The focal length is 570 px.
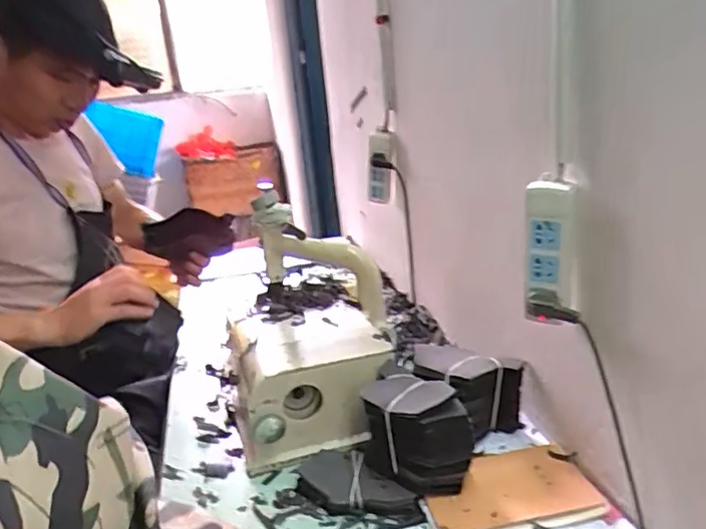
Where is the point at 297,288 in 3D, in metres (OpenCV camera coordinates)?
(-0.099, 0.042, 1.015)

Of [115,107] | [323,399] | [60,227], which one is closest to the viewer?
[323,399]

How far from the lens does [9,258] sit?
0.824m

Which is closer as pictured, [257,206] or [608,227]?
[608,227]

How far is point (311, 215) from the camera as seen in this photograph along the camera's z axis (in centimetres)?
270.6

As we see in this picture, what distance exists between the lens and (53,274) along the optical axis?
34.49 inches

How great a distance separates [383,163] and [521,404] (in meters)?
0.551

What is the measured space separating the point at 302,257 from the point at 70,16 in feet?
1.551

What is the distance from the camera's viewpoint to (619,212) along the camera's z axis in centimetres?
59.5

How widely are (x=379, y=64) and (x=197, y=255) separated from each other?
0.495 m

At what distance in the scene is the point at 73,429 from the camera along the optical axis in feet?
0.911

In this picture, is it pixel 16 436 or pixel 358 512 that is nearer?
pixel 16 436

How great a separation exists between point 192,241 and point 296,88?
5.476 feet

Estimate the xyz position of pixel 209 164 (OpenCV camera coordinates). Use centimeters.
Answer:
(-68.7, -47.6, 271.8)

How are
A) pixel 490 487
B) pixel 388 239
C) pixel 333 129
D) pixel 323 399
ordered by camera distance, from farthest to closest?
1. pixel 333 129
2. pixel 388 239
3. pixel 323 399
4. pixel 490 487

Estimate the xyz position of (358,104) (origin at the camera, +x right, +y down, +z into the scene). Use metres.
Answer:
(0.013, -0.365, 1.299)

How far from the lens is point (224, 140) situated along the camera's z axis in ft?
9.022

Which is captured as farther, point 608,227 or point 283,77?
point 283,77

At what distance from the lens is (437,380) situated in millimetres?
787

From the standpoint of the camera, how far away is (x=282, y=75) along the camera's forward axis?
99.87 inches

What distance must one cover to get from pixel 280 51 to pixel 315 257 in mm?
1776

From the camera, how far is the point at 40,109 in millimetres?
819

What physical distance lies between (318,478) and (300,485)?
2.8cm
